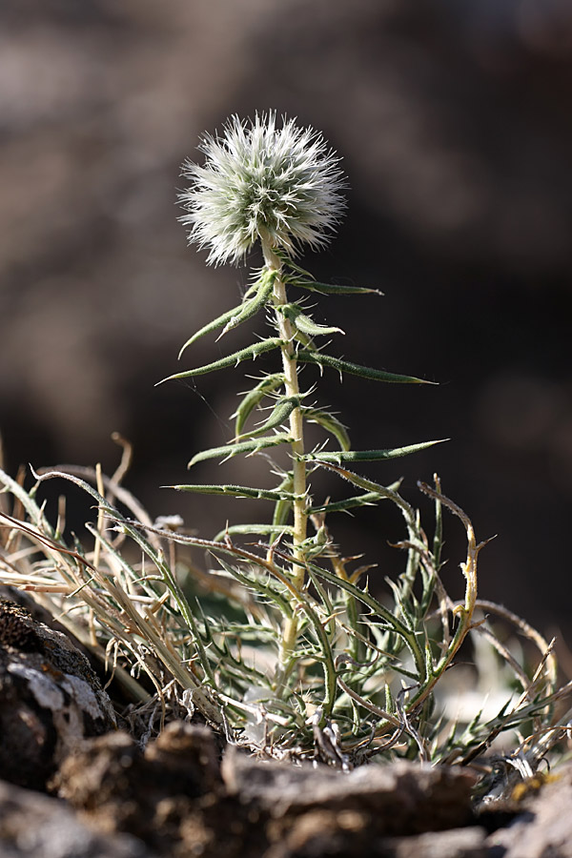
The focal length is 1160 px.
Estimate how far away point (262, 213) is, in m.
0.28
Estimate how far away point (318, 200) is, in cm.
28.5
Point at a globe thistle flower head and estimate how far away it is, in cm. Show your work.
Position in the image: (262, 190)
Edges: (180, 218), (338, 169)
Size in the image = √((338 - 180)² + (218 - 169)²) = 165 px
Physical size ≈ 4.1 cm
Depth = focal length · physical size / size in the image = 1160 · 4.1 / 165 = 28.8 cm
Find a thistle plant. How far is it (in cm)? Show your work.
Position in the image: (280, 218)
Edges: (256, 118), (285, 685)
Size in the image = √((285 - 256)² + (685 - 118)²) = 568 px
Physical size ≈ 14.0 cm
Depth = focal length · physical size / size in the image = 1160 · 14.0 / 568 = 28.6 cm
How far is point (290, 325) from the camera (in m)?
0.28
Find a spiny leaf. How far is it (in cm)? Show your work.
Position in the image: (369, 454)
Edges: (302, 458), (447, 439)
Size in the image = √((447 - 302)² + (458 - 439)²) = 146 px
Physical size ≈ 3.4 cm
Depth = focal length · physical size / size in the image = 1160 · 3.4 / 146 = 27.0 cm
